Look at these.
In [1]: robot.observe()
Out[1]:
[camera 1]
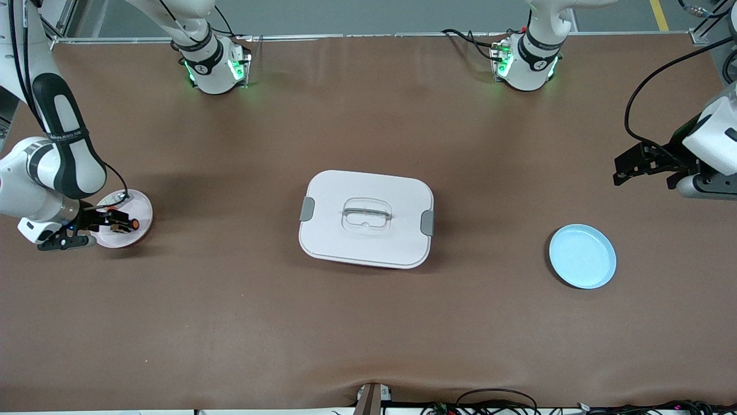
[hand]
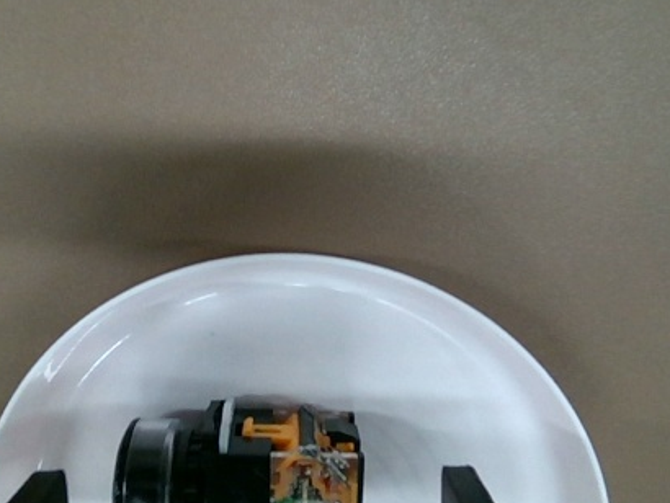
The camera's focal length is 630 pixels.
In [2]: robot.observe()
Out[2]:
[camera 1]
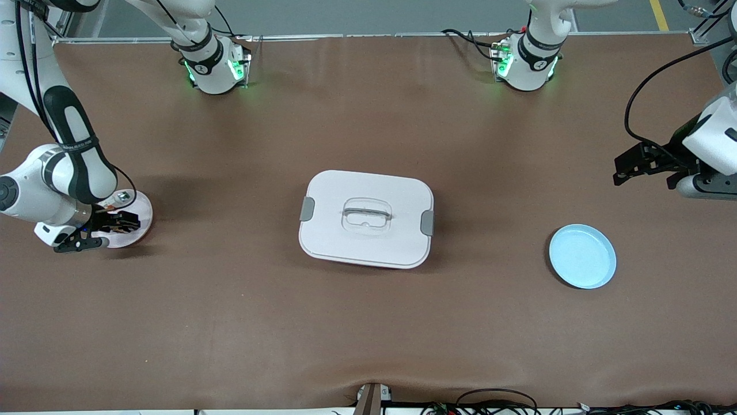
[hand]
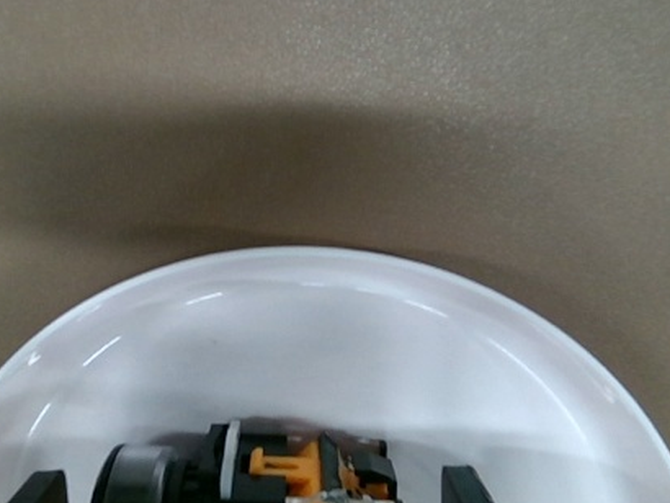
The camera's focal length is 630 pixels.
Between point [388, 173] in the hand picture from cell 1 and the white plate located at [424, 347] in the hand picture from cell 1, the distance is 5.1 centimetres.
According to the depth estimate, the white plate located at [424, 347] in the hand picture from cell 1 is 18.6 centimetres from the camera.
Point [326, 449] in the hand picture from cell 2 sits 14.8 centimetres from the camera.
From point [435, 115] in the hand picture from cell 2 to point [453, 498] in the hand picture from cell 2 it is 8.5 centimetres.
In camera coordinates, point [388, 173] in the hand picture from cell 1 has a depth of 18.3 centimetres.
